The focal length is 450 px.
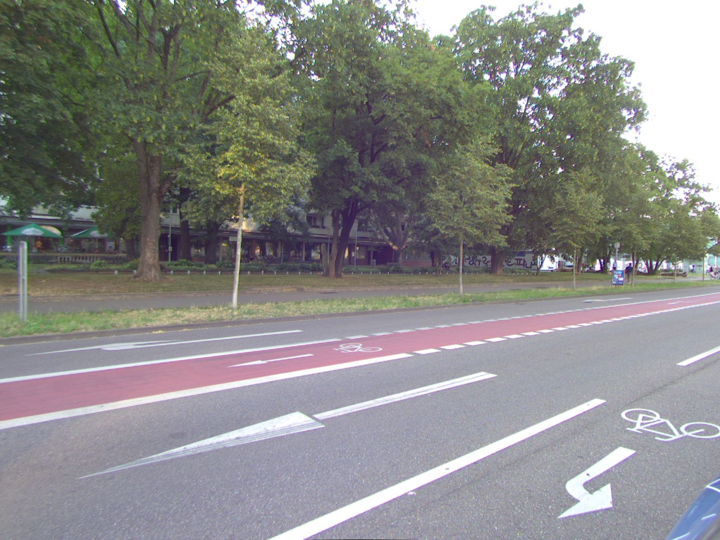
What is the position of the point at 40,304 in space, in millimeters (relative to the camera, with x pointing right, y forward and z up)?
(-8778, 12329, -919)

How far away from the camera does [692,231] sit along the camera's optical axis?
37.0m

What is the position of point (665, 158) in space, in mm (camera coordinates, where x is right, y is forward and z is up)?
(36732, 53393, 12967)

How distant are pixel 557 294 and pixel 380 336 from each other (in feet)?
50.5

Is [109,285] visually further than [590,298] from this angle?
No

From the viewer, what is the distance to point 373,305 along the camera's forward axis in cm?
1406

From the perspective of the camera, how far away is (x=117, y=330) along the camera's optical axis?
928cm

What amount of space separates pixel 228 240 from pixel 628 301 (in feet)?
157

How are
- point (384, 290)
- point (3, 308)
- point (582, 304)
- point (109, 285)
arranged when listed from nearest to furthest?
point (3, 308), point (109, 285), point (582, 304), point (384, 290)

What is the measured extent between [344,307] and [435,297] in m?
5.60

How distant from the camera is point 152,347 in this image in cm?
788

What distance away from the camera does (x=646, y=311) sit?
14828 mm

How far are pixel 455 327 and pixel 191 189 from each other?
827 centimetres

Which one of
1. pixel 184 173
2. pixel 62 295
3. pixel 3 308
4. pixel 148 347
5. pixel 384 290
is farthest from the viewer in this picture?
pixel 384 290

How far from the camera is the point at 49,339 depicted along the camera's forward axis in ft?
27.9

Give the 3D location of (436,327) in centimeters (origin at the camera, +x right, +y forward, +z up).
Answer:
(181, 1056, -130)

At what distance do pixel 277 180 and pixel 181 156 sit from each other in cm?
245

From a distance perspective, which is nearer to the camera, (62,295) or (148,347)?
(148,347)

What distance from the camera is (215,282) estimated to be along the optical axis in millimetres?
18399

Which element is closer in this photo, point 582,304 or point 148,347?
point 148,347

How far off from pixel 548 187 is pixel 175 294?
76.9 feet

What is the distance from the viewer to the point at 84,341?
330 inches

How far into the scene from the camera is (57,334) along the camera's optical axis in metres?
8.61
